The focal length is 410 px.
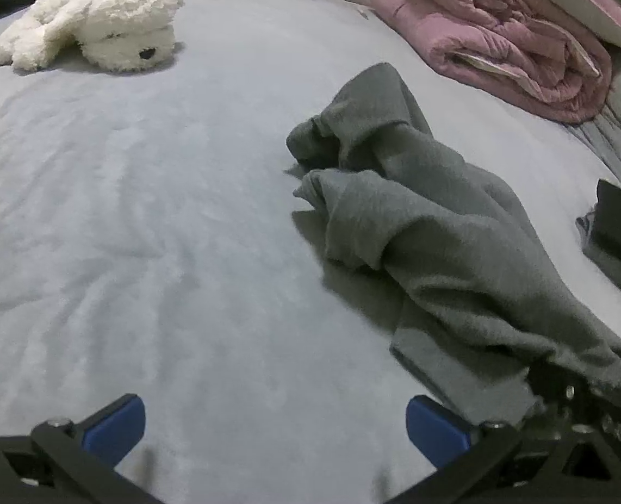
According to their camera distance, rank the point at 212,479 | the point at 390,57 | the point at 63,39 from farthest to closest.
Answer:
1. the point at 390,57
2. the point at 63,39
3. the point at 212,479

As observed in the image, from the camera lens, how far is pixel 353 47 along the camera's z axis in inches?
27.65

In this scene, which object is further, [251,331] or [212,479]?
[251,331]

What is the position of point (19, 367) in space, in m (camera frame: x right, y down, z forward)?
(-0.140, 0.052, 0.153)

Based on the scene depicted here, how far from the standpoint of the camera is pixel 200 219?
25.7 centimetres

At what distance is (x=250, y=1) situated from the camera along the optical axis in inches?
32.78

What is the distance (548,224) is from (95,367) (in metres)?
0.47

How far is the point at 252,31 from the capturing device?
62.2 cm

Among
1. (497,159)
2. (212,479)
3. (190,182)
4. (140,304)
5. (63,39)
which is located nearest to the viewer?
(212,479)

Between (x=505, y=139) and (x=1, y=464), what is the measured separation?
0.69 m

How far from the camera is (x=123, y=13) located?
1.195 ft

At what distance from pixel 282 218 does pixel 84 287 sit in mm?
140

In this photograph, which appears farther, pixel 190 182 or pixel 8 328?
pixel 190 182

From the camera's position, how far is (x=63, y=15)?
1.112 ft

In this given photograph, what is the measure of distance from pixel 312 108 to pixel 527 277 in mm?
310

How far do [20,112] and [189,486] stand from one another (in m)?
0.36

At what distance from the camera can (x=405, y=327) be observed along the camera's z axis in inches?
9.23

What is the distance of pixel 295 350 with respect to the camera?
8.18 inches

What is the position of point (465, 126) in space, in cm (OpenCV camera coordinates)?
(23.3, -19.2, 55.8)

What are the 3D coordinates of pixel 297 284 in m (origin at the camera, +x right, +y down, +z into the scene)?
(-0.008, 0.019, 0.241)

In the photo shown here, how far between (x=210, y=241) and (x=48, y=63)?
364 mm

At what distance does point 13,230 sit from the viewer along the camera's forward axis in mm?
207

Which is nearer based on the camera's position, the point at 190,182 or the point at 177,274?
the point at 177,274
